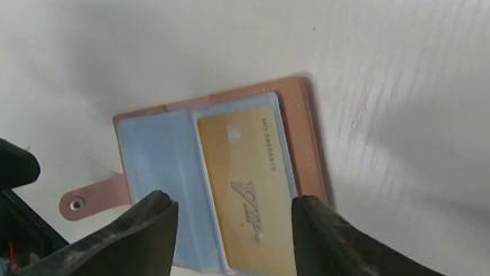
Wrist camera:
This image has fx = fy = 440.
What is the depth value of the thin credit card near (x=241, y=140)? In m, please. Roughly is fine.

0.22

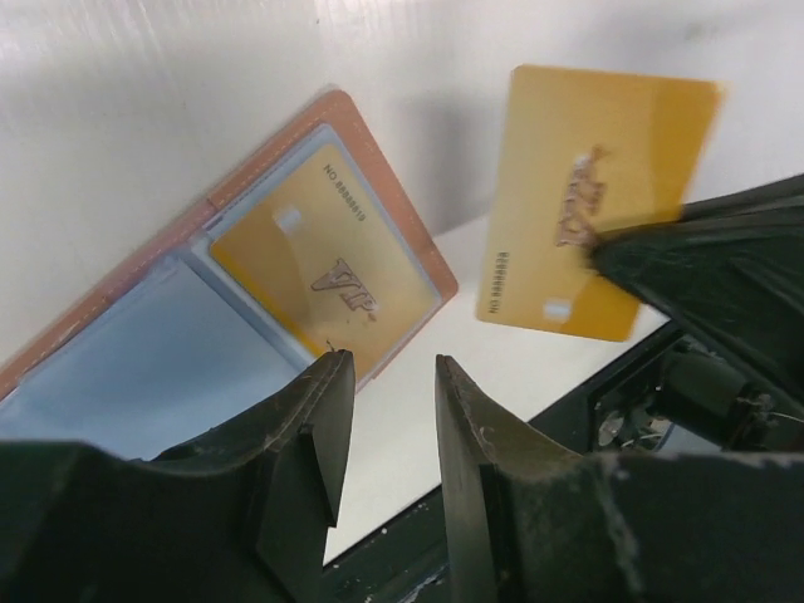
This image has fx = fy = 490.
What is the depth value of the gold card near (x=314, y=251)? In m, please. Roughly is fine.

0.18

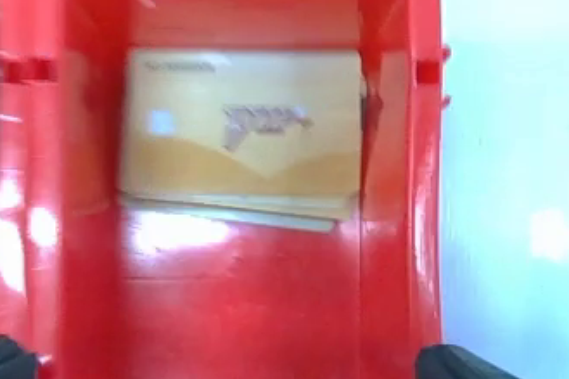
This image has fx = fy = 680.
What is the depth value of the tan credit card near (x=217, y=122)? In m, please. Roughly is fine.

0.26

